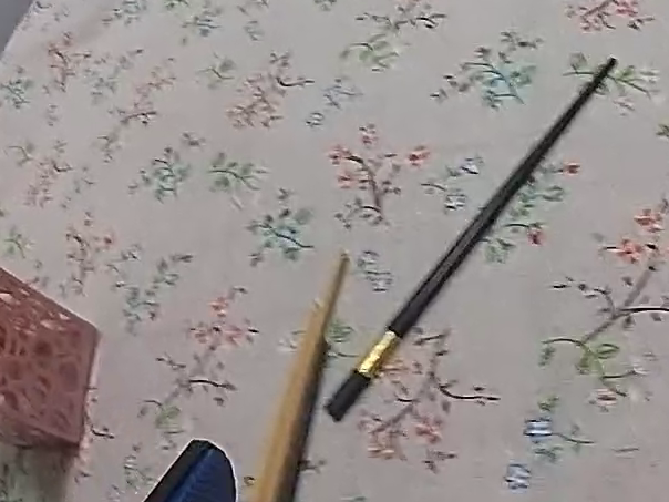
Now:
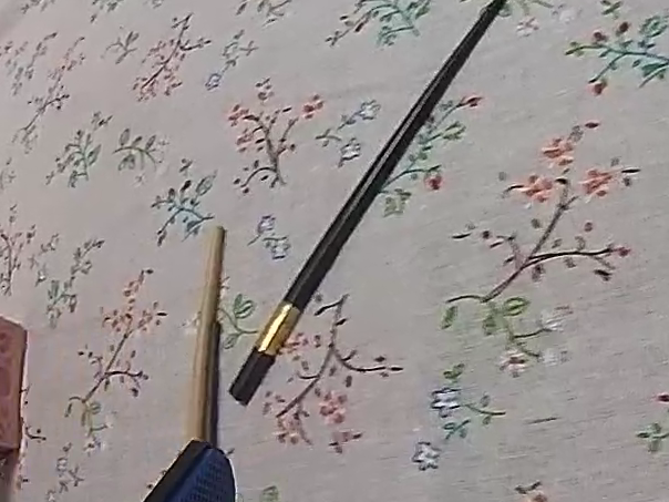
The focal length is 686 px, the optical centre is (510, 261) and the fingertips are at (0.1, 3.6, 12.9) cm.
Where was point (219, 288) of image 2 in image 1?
[332, 314]
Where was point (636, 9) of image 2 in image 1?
out of view
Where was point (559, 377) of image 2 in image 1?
[643, 414]
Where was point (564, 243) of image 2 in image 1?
[652, 299]
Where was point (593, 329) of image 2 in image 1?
out of view
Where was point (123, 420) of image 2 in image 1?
[204, 426]
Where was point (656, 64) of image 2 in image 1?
out of view
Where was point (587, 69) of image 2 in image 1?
out of view
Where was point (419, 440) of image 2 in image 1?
[511, 462]
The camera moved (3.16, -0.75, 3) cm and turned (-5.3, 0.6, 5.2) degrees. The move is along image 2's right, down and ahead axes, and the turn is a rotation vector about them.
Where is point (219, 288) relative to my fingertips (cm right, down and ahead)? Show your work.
Same point in image 1: (332, 314)
Lens distortion: too large to triangulate
Estimated depth ~ 25.8 cm
Right of the camera ~ -11.7 cm
Down from the camera ~ 1.1 cm
Offset = (right, down, depth) - fingertips = (-11.7, 1.1, 25.8) - (0.1, 3.6, 12.9) = (-11.8, -2.5, 12.9) cm
Between the fingers? no
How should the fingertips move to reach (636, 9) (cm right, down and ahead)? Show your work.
Same point in image 1: out of view, so can't triangulate
Estimated depth ~ 23.9 cm
Right of the camera ~ 4.7 cm
Down from the camera ~ -9.3 cm
Offset = (right, down, depth) - fingertips = (4.7, -9.3, 23.9) - (0.1, 3.6, 12.9) = (4.6, -12.9, 11.0) cm
Between the fingers? no
